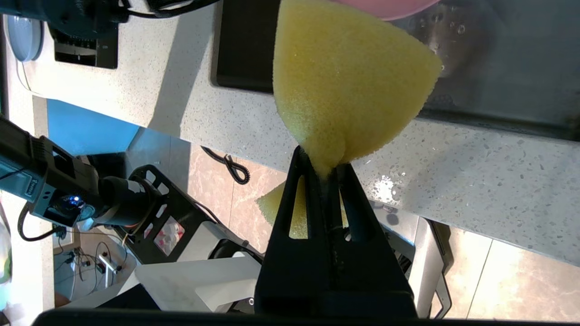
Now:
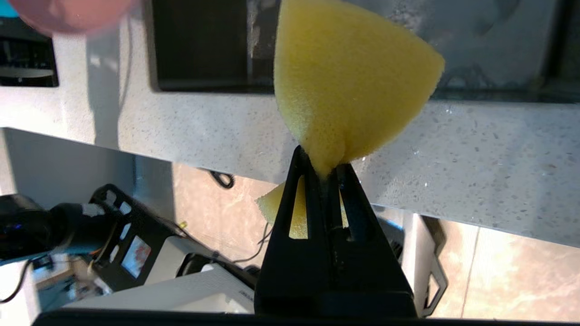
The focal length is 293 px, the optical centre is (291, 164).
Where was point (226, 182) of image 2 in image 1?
[242, 177]
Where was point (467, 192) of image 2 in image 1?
[507, 213]
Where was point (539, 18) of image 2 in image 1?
out of view
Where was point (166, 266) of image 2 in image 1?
[199, 248]
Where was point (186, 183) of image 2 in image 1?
[201, 173]
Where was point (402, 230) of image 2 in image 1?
[413, 246]
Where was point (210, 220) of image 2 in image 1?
[220, 213]
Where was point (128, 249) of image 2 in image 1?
[161, 227]
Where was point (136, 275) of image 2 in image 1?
[167, 252]
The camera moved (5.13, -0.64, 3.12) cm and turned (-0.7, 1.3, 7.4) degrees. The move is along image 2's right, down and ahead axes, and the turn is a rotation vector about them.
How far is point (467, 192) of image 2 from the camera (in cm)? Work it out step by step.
Same point in image 1: (507, 213)
Lens distortion: small
With the camera's turn undone = (507, 213) rotated by (0.7, -1.3, -7.4) degrees = (501, 181)
Disparity in x = 501 - 467 = 34 px
Pixels from centre = 501 - 291 = 210 px
Depth = (focal length × move right - pixels from centre × move ahead) / disparity = (293 × 5.13 - 210 × 3.12) / 34 = (1503.09 - 655.2) / 34 = 847.89 / 34 = 24.9 cm
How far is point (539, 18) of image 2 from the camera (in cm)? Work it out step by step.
Same point in image 1: out of view, so can't triangulate
Depth ≈ 32.9 cm
